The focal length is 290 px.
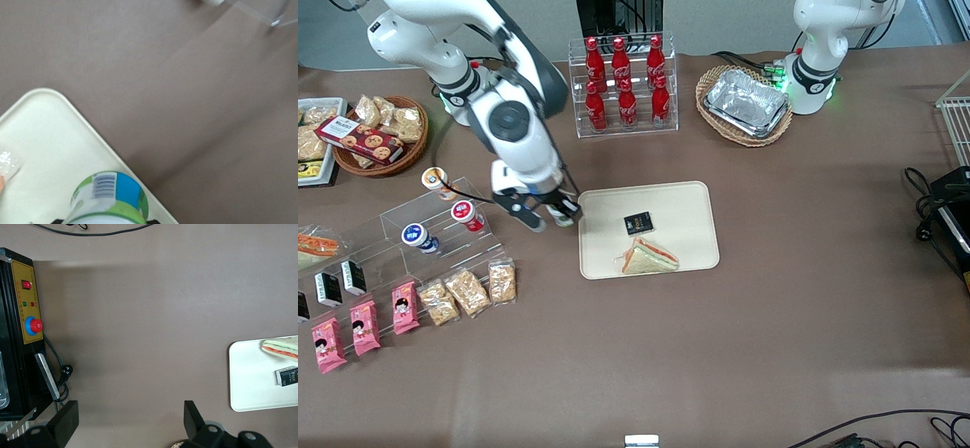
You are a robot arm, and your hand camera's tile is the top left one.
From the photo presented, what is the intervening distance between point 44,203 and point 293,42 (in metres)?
0.34

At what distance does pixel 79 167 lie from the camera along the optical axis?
33.1 centimetres

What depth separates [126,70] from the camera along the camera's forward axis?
328 millimetres

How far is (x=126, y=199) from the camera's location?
15.0cm

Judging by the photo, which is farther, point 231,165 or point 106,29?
point 231,165

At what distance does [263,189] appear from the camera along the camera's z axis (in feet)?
1.15

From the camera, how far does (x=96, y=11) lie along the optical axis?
0.32m

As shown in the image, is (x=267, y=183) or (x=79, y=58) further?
(x=267, y=183)

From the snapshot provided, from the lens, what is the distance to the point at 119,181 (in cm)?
17.0

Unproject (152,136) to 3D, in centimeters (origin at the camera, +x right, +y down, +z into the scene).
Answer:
(0.4, 3.0, 33.7)

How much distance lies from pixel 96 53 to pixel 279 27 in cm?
20.8

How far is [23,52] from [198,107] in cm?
21.1

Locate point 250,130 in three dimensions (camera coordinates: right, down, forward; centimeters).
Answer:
(11.8, 2.2, 34.4)

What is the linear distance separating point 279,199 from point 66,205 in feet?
0.85

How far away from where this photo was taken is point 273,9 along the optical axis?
0.33 metres

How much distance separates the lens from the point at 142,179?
33.9 centimetres

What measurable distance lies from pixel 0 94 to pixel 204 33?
245 mm

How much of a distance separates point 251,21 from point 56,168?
0.919 feet

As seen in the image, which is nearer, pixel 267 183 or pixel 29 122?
pixel 29 122

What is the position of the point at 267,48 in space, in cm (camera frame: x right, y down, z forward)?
(13.4, -7.1, 33.7)

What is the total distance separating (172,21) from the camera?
12.86 inches
